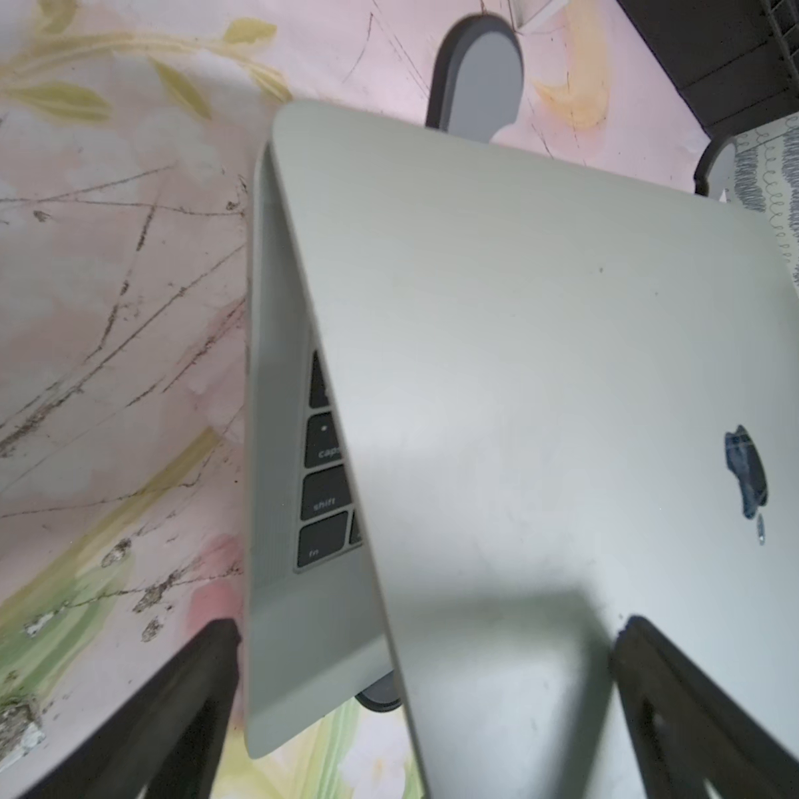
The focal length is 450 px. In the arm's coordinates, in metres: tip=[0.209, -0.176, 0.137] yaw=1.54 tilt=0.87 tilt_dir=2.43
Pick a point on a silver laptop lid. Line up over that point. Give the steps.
Silver laptop lid: at (557, 317)
Spot straight below the gripper: (428, 643)
Error right in the picture ≈ 0.033 m
Error up in the picture ≈ 0.070 m
Picture right, in the arm's axes = (cos(yaw), sin(yaw)) = (cos(1.54), sin(1.54)) = (0.031, 1.000)
Picture up, in the arm's axes = (-sin(yaw), cos(yaw)) = (-1.000, 0.031)
Move = error right * picture right + error up * picture up = 0.033 * (0.031, 1.000) + 0.070 * (-1.000, 0.031) = (-0.069, 0.035) m
Goal = tip + move = (0.209, -0.176) + (-0.069, 0.035) = (0.140, -0.141) m
Distance to move = sqrt((-0.069)^2 + 0.035^2) = 0.077 m
Already lined up (within 0.02 m)? 0.077 >= 0.02, so no
